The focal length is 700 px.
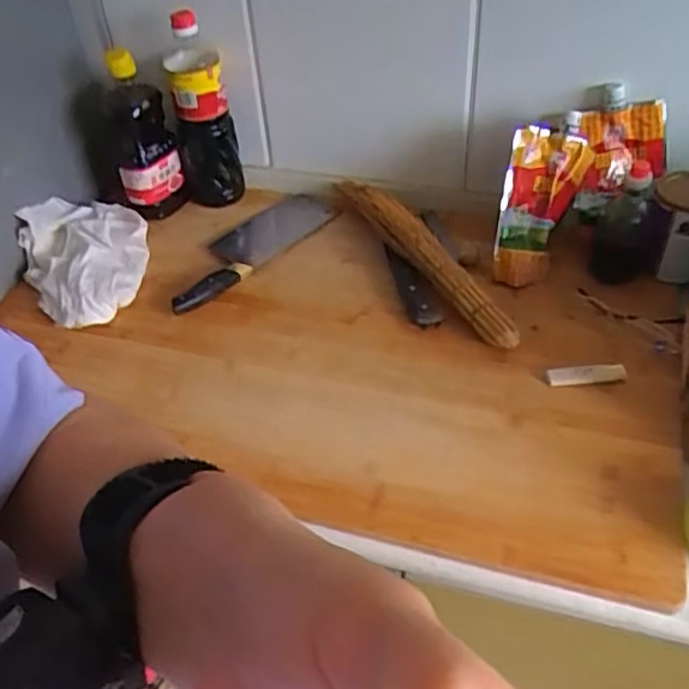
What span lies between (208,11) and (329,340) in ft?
1.746

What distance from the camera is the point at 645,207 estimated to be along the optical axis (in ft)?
2.681

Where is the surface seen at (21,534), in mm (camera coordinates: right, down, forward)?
(-128, 75, 278)

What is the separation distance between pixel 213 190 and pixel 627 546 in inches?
28.70

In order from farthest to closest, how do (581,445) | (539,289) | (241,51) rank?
(241,51)
(539,289)
(581,445)

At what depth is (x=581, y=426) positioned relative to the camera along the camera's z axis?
2.413 ft

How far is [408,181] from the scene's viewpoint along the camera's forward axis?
40.60 inches

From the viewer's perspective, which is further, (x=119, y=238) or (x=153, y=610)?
(x=119, y=238)

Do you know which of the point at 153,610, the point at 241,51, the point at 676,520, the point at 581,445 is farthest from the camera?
the point at 241,51

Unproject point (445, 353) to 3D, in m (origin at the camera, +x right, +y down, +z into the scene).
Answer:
(0.117, 0.010, 0.815)

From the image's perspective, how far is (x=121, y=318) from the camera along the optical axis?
2.936 ft

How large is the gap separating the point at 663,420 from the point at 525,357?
0.523 feet

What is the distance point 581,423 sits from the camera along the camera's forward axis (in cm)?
73.8

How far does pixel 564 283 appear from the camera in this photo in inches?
35.18

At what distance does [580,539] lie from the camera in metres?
0.648

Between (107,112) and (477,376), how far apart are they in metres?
0.602

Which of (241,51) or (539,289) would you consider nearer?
(539,289)

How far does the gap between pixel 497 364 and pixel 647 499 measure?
8.54 inches

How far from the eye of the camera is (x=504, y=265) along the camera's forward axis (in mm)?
893

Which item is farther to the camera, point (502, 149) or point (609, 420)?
point (502, 149)

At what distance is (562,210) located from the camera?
85.3 centimetres

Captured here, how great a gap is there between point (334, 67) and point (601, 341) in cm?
47.6

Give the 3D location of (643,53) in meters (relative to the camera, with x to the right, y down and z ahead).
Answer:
(0.391, -0.380, 0.918)
